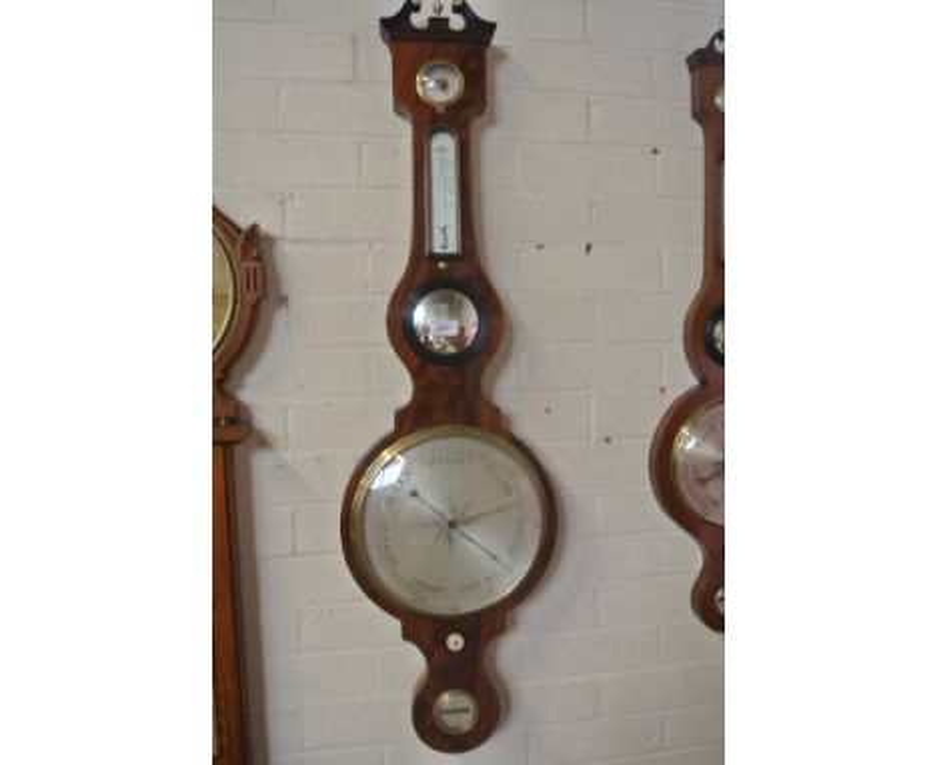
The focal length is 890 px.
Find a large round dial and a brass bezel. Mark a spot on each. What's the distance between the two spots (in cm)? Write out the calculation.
Large round dial: pixel (449, 519), depth ≈ 121.2 cm
Brass bezel: pixel (437, 437), depth ≈ 120.0 cm
Gap in the image plane ≈ 11.3 cm
Depth gap = 121.2 − 120.0 = 1.2 cm
Total distance = √(gap in the image plane² + depth gap²) = √(11.3² + 1.2²) = 11.4 cm
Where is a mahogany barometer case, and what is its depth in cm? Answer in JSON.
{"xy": [703, 345], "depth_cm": 126.7}
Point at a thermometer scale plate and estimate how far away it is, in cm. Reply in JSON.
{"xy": [443, 195], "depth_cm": 118.6}
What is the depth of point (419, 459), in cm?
119.7
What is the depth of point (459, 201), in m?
1.187
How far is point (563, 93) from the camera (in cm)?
123.1
